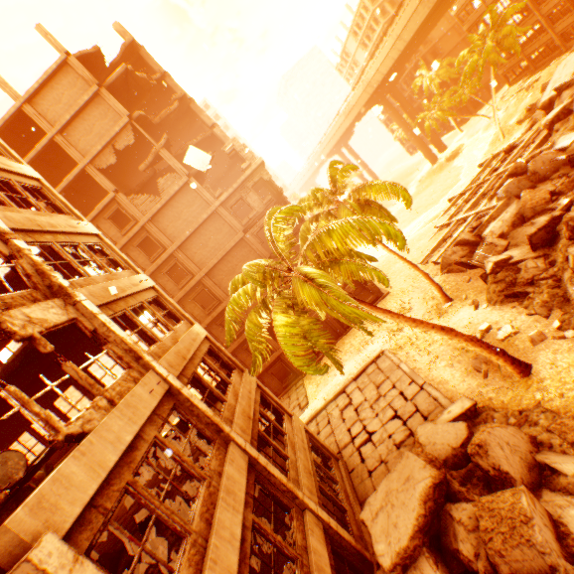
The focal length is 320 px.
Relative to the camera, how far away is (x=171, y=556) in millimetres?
6540

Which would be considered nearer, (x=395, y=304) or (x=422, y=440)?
(x=422, y=440)

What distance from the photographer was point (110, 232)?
2589 centimetres

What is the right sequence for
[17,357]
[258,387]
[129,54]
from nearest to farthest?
[17,357] < [258,387] < [129,54]

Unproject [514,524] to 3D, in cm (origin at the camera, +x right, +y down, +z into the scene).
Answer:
(431, 449, 608)

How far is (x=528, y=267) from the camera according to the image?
14.1 meters

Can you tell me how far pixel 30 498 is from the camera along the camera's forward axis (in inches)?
170

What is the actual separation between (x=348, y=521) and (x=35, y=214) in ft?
48.6

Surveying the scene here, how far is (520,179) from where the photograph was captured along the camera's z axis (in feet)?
63.1

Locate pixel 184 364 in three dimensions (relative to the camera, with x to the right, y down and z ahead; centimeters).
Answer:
(-327, 247, 1021)

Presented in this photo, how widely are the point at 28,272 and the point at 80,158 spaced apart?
21840 millimetres

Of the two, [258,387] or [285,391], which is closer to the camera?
[258,387]

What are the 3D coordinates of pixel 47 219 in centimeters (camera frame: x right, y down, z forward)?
(-787, -221, 1043)

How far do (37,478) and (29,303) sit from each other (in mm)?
4070

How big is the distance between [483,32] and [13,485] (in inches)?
2042

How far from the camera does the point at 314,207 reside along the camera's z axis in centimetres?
2062

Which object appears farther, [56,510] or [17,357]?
[17,357]

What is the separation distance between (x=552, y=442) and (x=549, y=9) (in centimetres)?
5645

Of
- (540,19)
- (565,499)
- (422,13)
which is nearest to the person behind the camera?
(565,499)

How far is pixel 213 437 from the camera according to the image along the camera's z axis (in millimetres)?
8813

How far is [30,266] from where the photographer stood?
806 centimetres

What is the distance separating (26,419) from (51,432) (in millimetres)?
11464

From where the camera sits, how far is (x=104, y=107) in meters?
24.6
